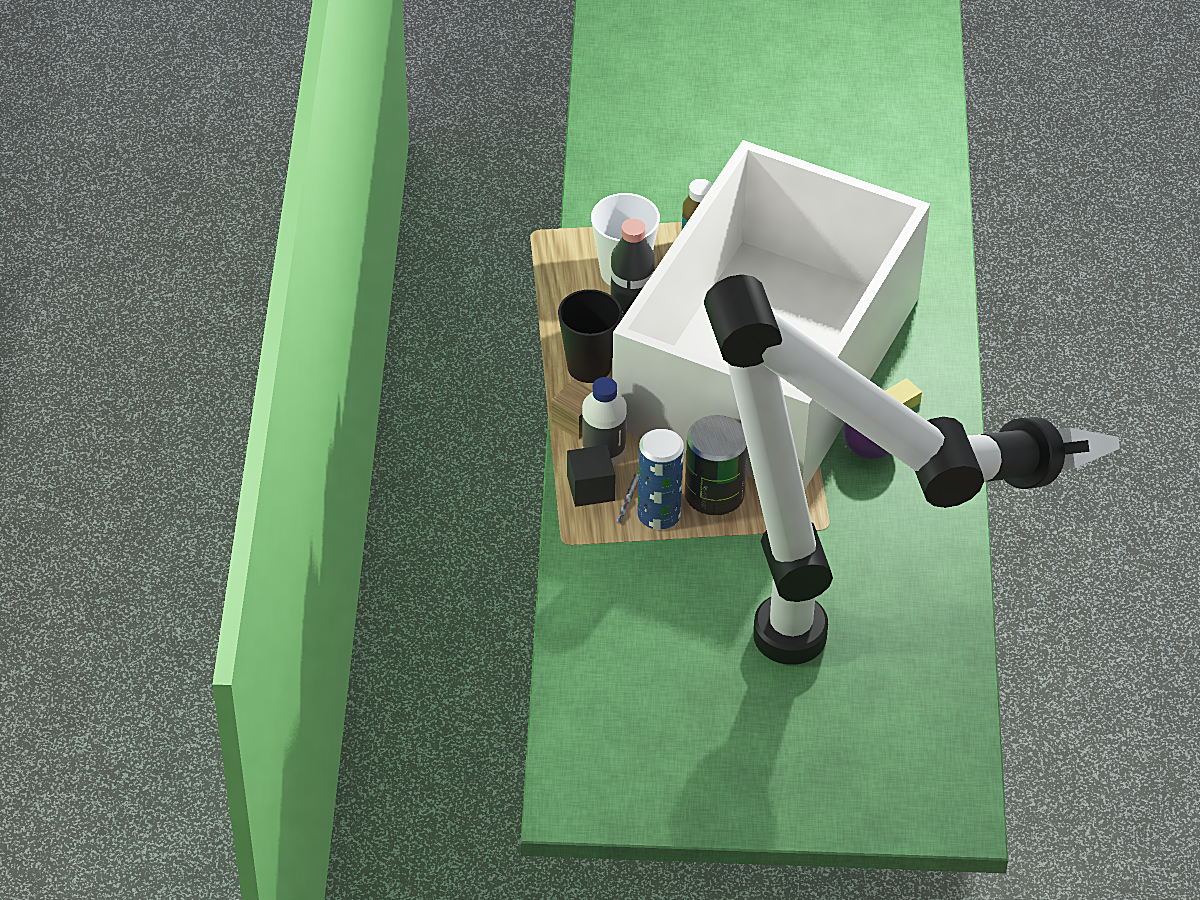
Q: what is distance of the can at (660,479) to the camera
No need to be exact. Don't use digits.
A: Three hundred eighty-three centimetres.
Q: what is distance of the surface at (734,241) to the camera
No need to be exact. Don't use digits.
A: Four hundred nineteen centimetres.
Q: what is distance of the cube at (591,475) to the camera
No need to be exact. Don't use digits.
A: Three hundred ninety centimetres.
Q: what is distance of the surface at (671,289) to the camera
No need to be exact. Don't use digits.
A: Four hundred one centimetres.
